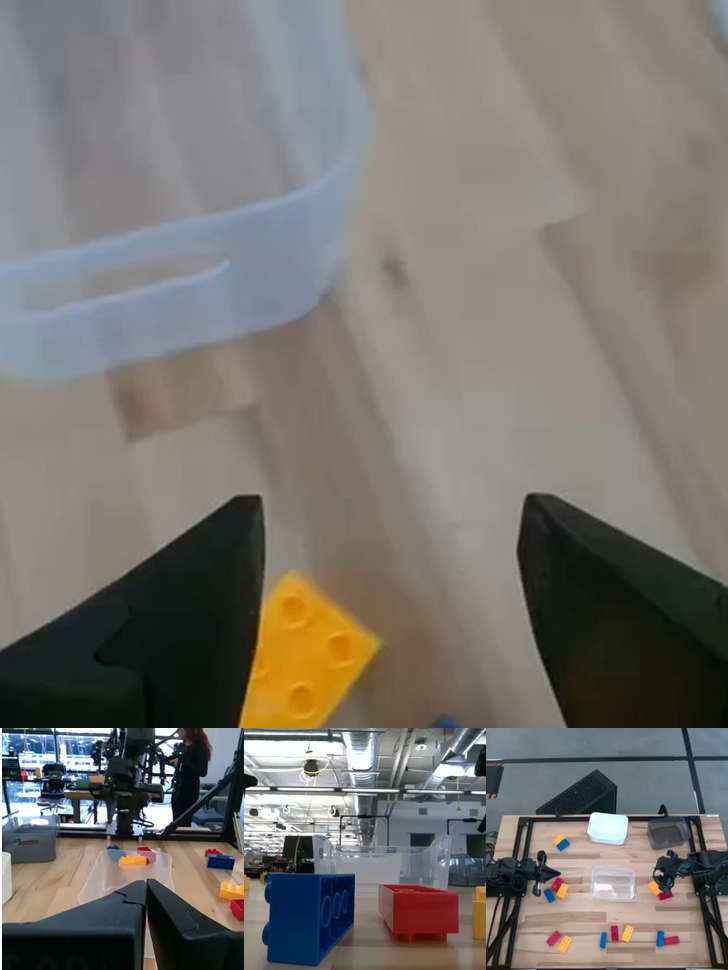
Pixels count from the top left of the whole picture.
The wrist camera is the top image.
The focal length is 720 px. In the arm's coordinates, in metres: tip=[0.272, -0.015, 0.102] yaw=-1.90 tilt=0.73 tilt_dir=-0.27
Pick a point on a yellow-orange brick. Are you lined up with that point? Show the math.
Yellow-orange brick: at (290, 670)
Where the gripper would land, going straight down: (382, 597)
Error right in the image ≈ -0.025 m
Error up in the image ≈ -0.021 m
Image right, in the arm's axes = (cos(yaw), sin(yaw)) = (cos(-1.90), sin(-1.90)) = (-0.323, -0.946)
Image up, in the arm's axes = (-sin(yaw), cos(yaw)) = (0.946, -0.323)
Move = error right × image right + error up × image up = -0.025 × (-0.323, -0.946) + (-0.021) × (0.946, -0.323) = (-0.012, 0.030) m
Target = tip + move = (0.272, -0.015) + (-0.012, 0.030) = (0.260, 0.015) m
Length of the move = √((-0.012)² + 0.030²) = 0.032 m
Lined up (within 0.02 m)? 0.032 ≥ 0.02, so no
